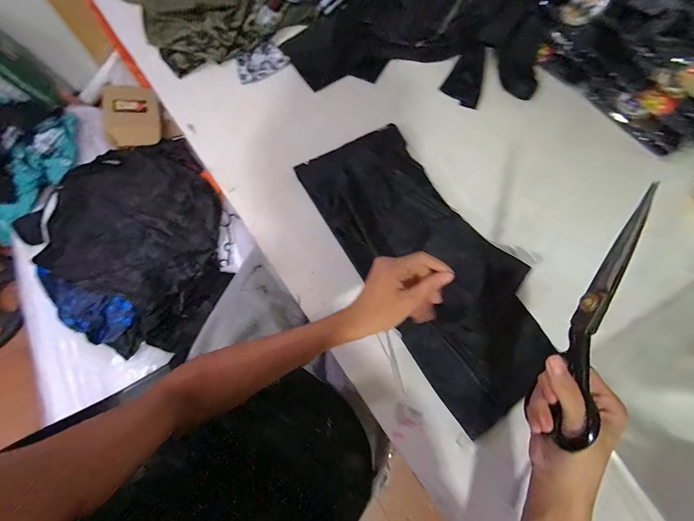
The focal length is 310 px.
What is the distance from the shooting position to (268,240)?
54.3 centimetres

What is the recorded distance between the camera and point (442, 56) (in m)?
0.68

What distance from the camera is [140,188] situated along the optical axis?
116.8 centimetres

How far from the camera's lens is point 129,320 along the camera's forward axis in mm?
1092

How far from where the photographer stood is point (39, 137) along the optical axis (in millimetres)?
1261

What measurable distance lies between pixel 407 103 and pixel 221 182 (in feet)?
1.37

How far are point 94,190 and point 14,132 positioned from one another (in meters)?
0.48

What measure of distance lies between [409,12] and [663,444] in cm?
94.1

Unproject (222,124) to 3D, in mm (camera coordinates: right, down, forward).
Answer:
(-252, -276, 620)

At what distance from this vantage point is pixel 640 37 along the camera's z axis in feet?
1.80

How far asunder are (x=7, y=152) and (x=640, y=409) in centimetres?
213.4

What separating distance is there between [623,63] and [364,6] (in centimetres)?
52.8

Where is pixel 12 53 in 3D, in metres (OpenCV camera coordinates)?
(-1.319, -0.815, 1.208)

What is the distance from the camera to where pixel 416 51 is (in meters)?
0.68

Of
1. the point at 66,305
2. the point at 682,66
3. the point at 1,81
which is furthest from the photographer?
the point at 1,81

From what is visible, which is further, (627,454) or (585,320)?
(627,454)

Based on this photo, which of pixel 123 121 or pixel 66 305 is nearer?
pixel 66 305

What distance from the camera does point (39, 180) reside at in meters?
1.29

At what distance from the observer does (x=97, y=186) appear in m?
1.15

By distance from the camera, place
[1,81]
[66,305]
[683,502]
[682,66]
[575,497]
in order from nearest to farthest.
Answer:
1. [575,497]
2. [683,502]
3. [682,66]
4. [66,305]
5. [1,81]

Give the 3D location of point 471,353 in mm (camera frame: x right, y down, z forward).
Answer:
(189, 140, 463)

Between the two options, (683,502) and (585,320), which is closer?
(585,320)

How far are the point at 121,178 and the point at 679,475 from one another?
1667mm
